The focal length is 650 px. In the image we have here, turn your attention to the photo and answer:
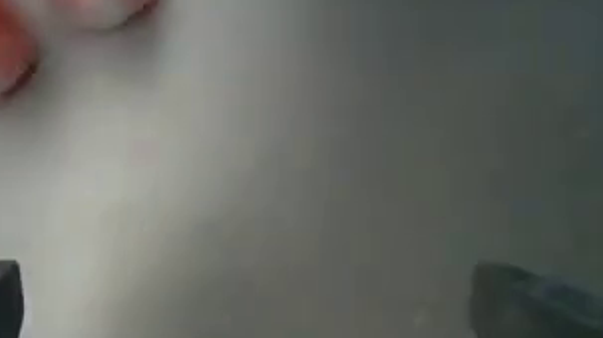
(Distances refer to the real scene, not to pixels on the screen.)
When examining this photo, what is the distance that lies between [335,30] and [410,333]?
156 mm

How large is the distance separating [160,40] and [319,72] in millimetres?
83

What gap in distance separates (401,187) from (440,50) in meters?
0.075

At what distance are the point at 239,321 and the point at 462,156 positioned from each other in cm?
13.9

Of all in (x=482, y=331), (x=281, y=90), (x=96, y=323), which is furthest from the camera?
(x=281, y=90)

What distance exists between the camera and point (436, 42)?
0.348 m

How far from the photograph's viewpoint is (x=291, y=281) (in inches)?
12.49

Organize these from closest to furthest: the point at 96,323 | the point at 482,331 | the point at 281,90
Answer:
the point at 482,331
the point at 96,323
the point at 281,90

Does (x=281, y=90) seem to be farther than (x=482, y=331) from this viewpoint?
Yes

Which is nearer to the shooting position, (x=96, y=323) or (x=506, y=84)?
(x=96, y=323)

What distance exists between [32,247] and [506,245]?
9.20 inches

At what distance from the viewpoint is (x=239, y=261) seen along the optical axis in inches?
12.36

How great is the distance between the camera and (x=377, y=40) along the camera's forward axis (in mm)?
343

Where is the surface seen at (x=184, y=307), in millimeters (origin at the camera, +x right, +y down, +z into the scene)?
(-57, 67, 306)

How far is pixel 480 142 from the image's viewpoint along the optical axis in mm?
344

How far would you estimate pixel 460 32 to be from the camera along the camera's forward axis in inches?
13.81

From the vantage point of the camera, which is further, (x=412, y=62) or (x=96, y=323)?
(x=412, y=62)

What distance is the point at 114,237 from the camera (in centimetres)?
30.5

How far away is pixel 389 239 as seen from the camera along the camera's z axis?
12.94 inches

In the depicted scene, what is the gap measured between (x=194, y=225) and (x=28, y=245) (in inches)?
3.20

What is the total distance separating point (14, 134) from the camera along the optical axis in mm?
303

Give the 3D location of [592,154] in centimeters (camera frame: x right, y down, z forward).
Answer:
(14.5, -0.7, 35.3)

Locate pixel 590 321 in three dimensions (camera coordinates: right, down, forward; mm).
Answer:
(35, 19, 87)
